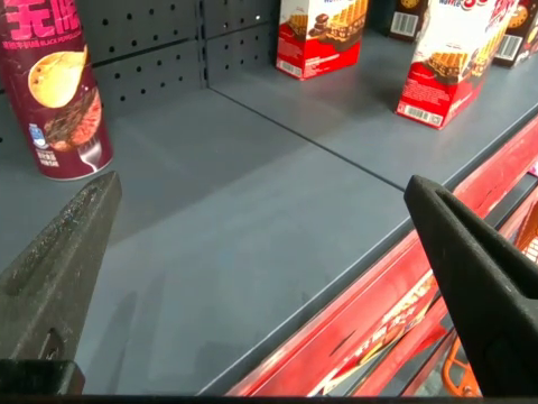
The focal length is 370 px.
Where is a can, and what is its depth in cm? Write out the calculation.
Location: (28, 28)
Endpoints: (8, 95), (90, 63)
Span in pixels = √((90 - 8)² + (95 - 63)²) = 88 px
Physical span ≈ 6.1 cm
Distance from the camera = focal length · physical span / span in pixels = 370 · 6.1 / 88 = 25.6 cm
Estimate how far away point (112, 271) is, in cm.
23.5
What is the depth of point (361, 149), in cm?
34.0
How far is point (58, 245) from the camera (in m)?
0.089
